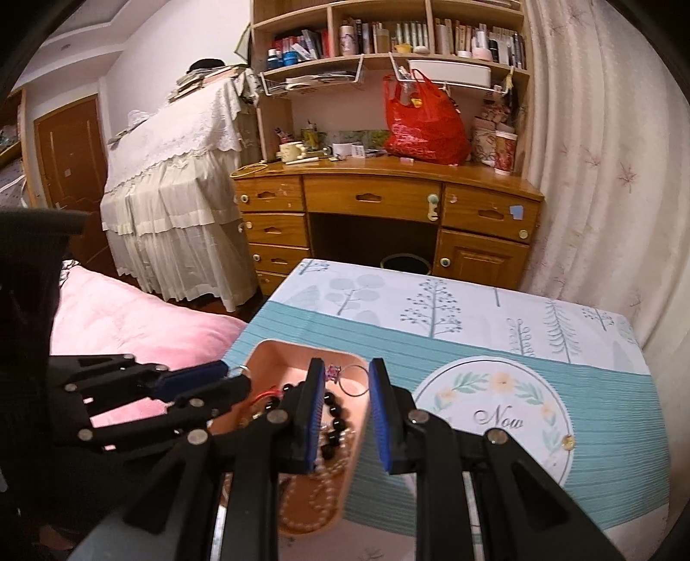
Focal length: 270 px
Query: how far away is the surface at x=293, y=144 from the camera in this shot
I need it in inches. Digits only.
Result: 36.5
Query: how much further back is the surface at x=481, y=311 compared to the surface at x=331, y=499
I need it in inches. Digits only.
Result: 6.7
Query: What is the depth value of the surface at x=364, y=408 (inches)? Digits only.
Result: 9.8
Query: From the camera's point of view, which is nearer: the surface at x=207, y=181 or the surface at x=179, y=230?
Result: surface at x=207, y=181
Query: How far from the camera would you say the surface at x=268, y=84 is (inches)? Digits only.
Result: 33.8
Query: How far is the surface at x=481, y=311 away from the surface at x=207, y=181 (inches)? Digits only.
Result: 45.2
